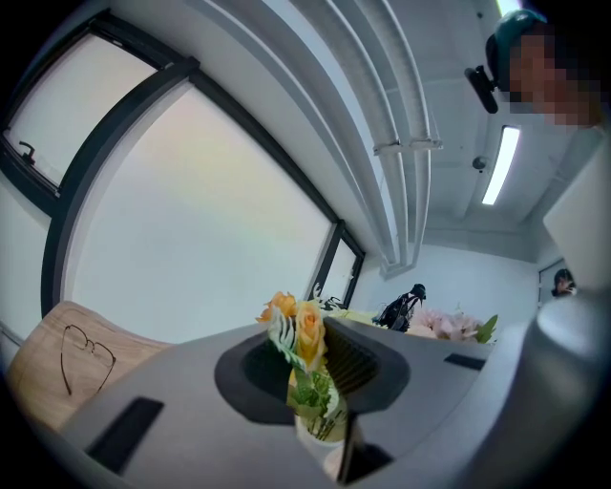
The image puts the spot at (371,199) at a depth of 1.27 m.
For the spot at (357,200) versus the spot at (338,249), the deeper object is the spot at (338,249).
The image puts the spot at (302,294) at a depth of 1.24 m.
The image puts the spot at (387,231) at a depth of 1.68 m.
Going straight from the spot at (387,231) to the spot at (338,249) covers 0.72 m.
